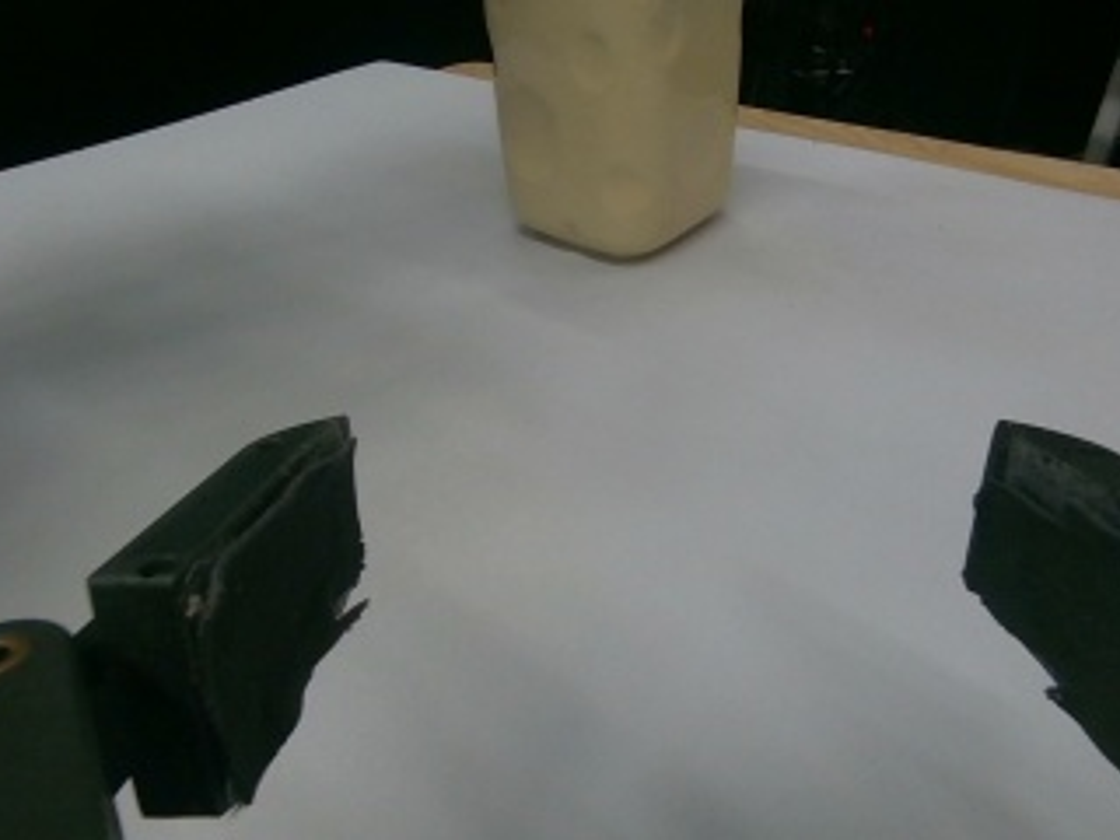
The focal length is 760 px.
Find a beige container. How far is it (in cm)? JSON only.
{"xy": [617, 68], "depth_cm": 26.9}
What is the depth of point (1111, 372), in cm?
24.6
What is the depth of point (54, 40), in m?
0.603
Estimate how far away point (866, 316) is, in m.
0.281
